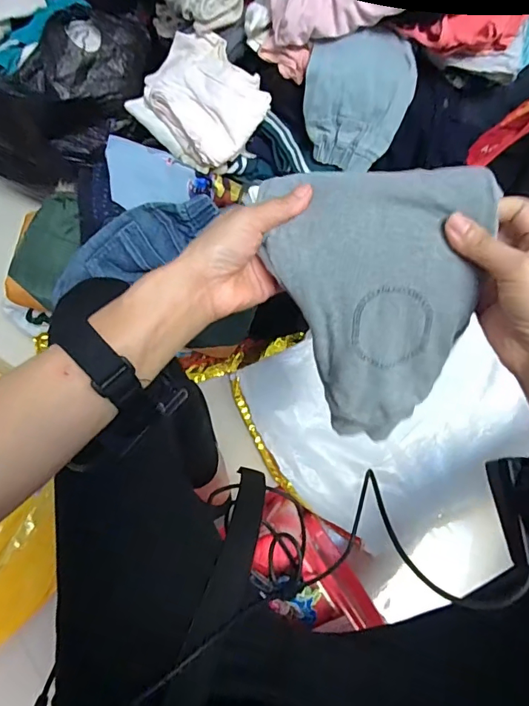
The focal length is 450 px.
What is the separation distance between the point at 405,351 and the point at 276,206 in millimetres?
149

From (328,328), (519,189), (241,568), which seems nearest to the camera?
(328,328)

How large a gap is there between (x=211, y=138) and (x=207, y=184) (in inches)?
2.57

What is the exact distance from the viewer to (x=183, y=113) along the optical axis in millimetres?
649

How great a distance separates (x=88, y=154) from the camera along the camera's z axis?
0.804 metres

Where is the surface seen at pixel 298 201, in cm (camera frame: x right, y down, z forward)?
(2.5, -11.3, 33.9)

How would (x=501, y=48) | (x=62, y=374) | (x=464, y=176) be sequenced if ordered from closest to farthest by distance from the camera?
(x=62, y=374), (x=464, y=176), (x=501, y=48)

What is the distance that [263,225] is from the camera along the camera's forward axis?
0.330 m

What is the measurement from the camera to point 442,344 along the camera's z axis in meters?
0.352

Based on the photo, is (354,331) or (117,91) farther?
(117,91)

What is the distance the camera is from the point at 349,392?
378 millimetres

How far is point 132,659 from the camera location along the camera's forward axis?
354 millimetres

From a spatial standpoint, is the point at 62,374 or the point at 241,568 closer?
the point at 62,374

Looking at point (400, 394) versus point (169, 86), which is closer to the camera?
point (400, 394)

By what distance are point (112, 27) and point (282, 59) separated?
32.1cm

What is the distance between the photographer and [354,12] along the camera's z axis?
600 millimetres

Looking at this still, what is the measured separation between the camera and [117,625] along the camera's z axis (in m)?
0.371

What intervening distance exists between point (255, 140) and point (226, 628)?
649 mm

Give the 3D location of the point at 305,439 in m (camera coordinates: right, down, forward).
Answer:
(0.073, 0.153, 0.807)

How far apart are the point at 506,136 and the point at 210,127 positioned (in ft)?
1.556

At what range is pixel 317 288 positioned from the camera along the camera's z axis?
0.339 meters

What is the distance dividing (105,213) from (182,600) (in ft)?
1.780

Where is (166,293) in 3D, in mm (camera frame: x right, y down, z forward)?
(-66, -40, 305)
